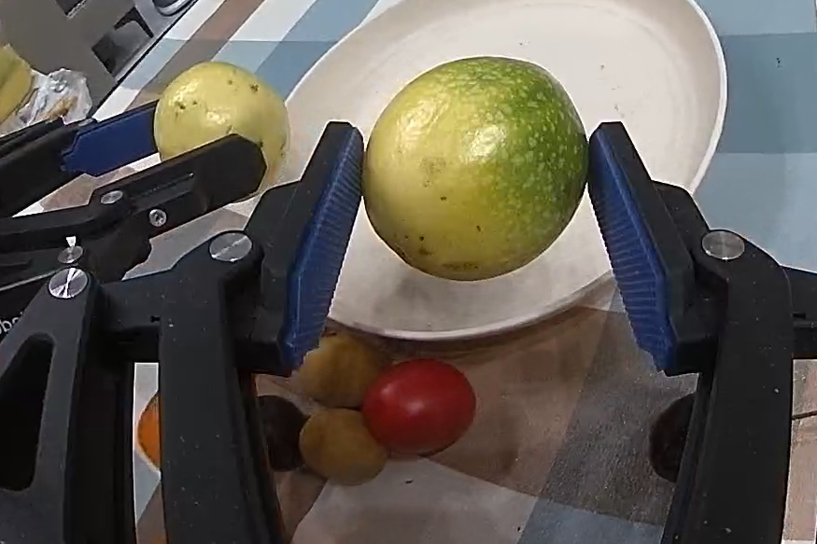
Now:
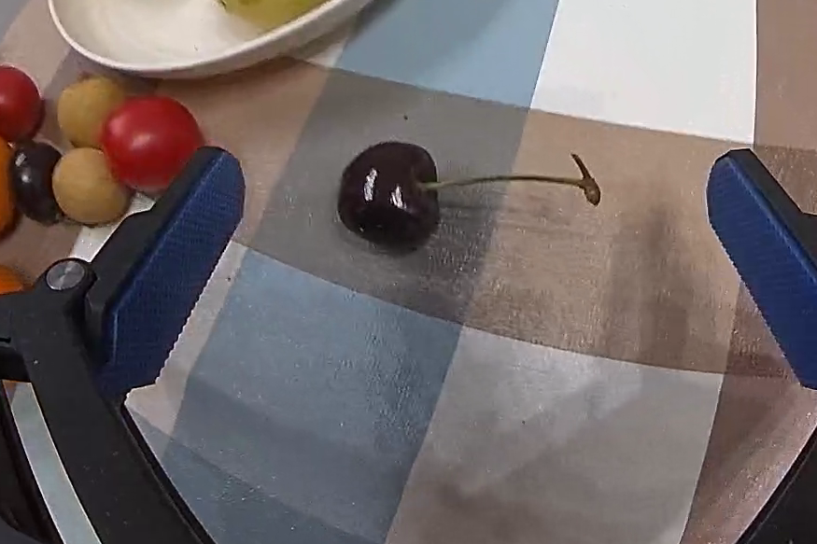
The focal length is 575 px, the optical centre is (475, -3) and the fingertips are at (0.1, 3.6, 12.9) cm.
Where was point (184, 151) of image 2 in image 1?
[462, 417]
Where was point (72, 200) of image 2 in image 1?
[328, 462]
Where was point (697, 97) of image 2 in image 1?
out of view
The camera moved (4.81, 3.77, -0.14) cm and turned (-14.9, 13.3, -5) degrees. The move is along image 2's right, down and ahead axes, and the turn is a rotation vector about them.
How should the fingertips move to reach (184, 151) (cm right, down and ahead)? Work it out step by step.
In image 1: (462, 417)
Lens distortion: too large to triangulate
Estimated depth ≈ 17.6 cm
Right of the camera ≈ -10.1 cm
Down from the camera ≈ 5.3 cm
Offset = (right, down, depth) - fingertips = (-10.1, 5.3, 17.6) - (0.1, 3.6, 12.9) = (-10.2, 1.7, 4.7) cm
Is that point where the fingertips would close? no
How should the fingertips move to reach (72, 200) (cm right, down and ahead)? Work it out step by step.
In image 1: (328, 462)
Lens distortion: too large to triangulate
Estimated depth ≈ 15.8 cm
Right of the camera ≈ -14.4 cm
Down from the camera ≈ 7.2 cm
Offset = (right, down, depth) - fingertips = (-14.4, 7.2, 15.8) - (0.1, 3.6, 12.9) = (-14.5, 3.6, 2.9) cm
Is that point where the fingertips would close? no
